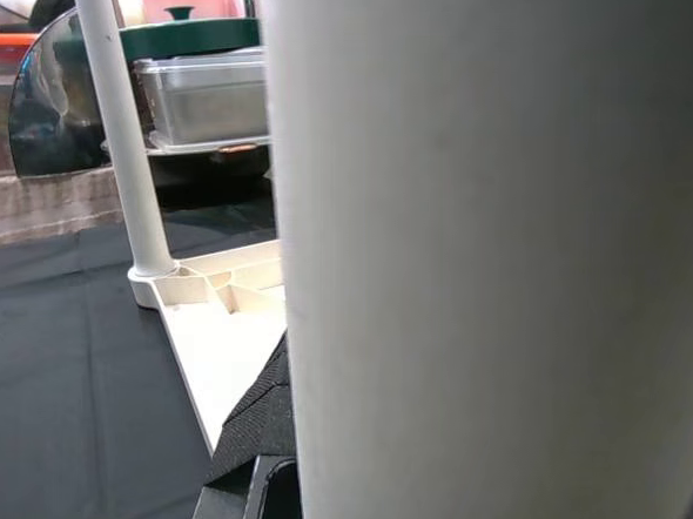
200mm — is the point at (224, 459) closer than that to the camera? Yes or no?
yes

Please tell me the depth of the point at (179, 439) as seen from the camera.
357mm

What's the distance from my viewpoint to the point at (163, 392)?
405mm

